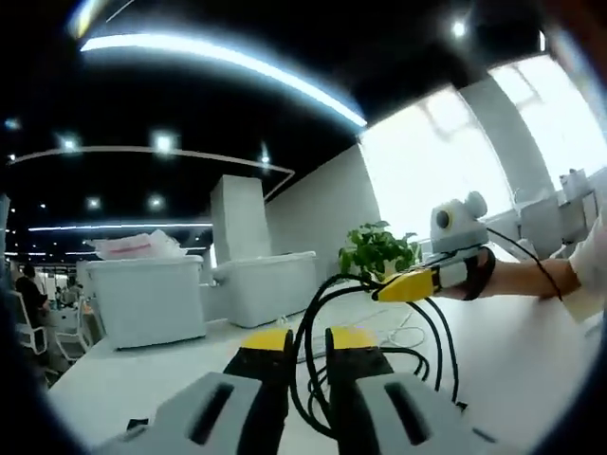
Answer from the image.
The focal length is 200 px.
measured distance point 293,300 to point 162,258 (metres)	0.51
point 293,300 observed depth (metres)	0.76
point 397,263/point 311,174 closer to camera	point 397,263
